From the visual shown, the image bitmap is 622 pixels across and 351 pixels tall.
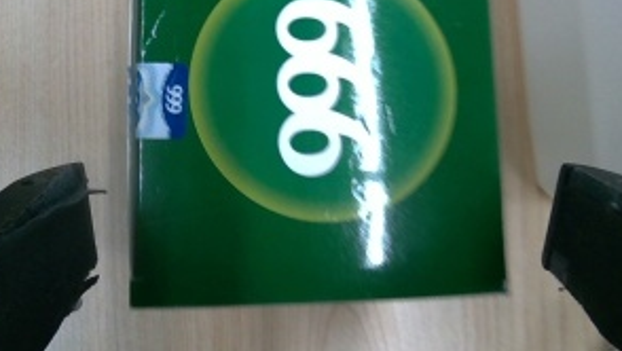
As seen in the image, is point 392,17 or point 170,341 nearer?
point 392,17

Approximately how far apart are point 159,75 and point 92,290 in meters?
0.100

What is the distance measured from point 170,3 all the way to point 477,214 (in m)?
0.076

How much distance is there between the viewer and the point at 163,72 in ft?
0.293

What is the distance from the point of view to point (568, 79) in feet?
0.607

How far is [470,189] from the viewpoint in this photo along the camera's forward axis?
9.7 centimetres

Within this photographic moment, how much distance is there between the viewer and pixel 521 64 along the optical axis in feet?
0.598

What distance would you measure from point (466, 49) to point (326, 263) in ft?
0.175

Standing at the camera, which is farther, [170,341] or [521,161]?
[521,161]

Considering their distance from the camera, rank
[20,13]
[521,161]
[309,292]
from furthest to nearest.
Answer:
[521,161] > [20,13] > [309,292]

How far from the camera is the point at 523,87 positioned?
0.596 feet

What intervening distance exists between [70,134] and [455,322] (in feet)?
0.506

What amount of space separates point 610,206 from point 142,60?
0.289ft

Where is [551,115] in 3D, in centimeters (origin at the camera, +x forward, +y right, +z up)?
(18.2, 9.2, 2.3)

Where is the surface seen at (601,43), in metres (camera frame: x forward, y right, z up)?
(0.187, 0.115, 0.053)

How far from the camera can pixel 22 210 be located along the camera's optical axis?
6.7 centimetres

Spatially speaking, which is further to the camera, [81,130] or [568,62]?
[568,62]

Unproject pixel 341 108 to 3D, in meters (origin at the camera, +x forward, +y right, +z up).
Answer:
(0.093, 0.006, 0.014)

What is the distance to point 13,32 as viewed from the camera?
155 mm

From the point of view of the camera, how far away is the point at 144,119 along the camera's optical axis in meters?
0.089

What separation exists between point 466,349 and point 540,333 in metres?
0.029

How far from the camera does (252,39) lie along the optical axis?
9.1cm

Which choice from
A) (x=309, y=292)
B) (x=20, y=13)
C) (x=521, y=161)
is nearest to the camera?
(x=309, y=292)
